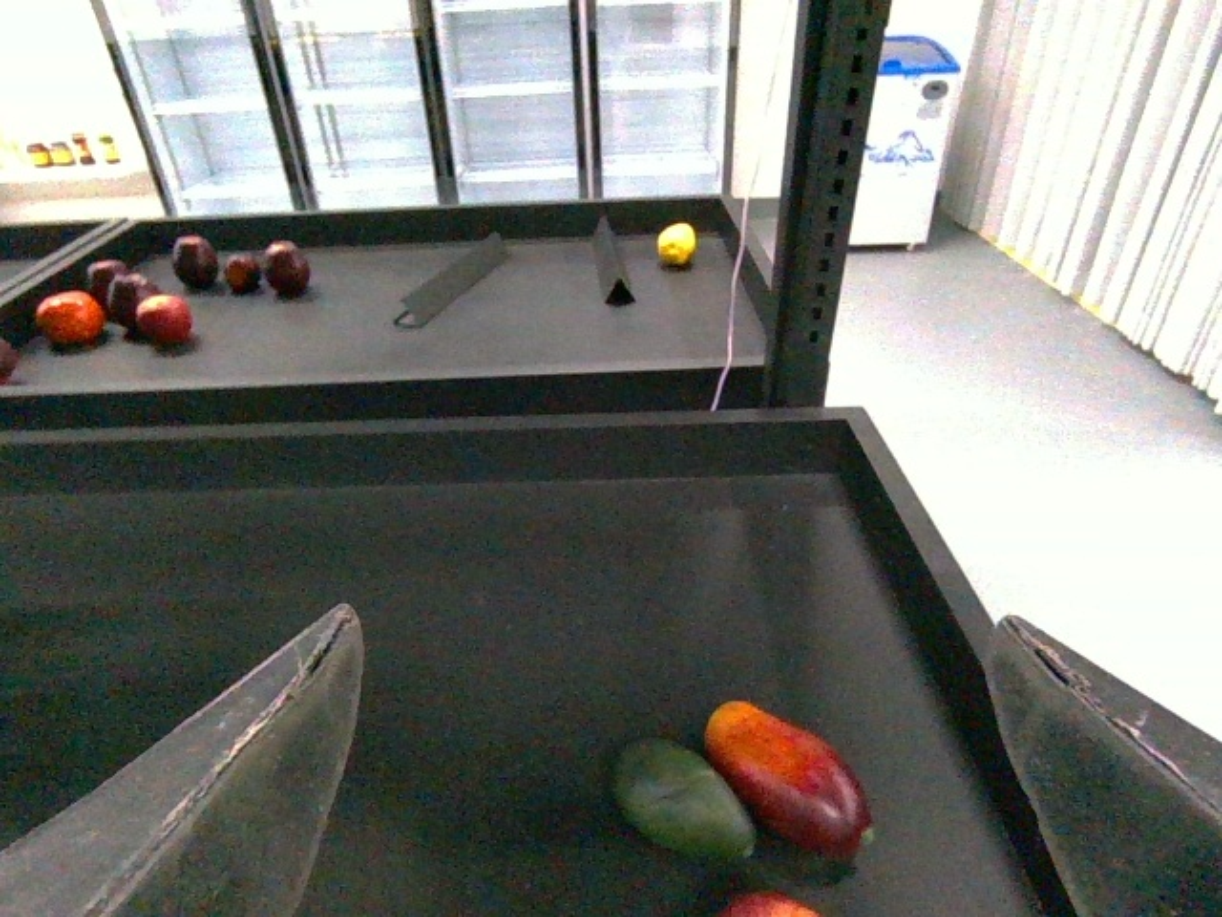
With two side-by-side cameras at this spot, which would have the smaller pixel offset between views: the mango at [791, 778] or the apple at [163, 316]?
the apple

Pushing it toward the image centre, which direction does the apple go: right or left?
right

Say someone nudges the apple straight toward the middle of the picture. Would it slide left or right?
right

